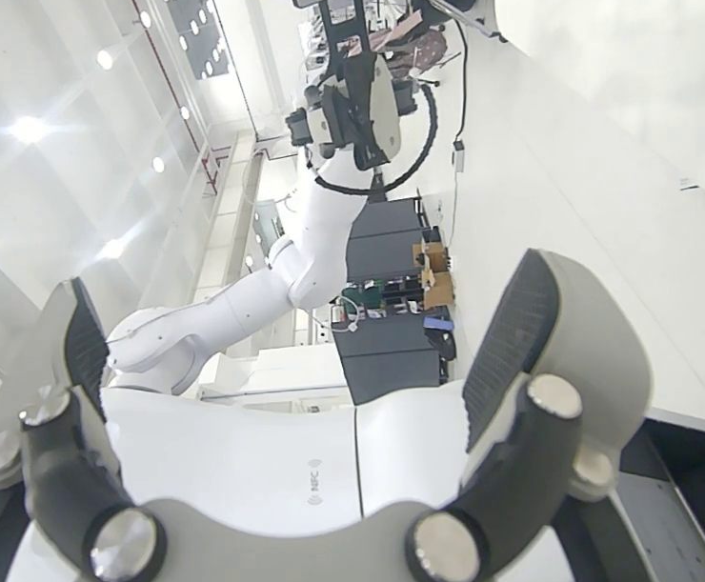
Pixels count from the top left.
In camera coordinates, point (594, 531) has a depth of 0.08 meters.
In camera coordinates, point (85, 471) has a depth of 0.07 meters.
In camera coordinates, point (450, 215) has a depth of 4.55 meters.
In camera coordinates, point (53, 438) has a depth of 0.07 meters.
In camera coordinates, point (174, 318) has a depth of 0.59 meters.
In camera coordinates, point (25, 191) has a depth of 4.43 meters.
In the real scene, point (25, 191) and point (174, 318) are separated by 5.43 meters, point to point.
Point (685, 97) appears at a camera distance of 0.31 meters.
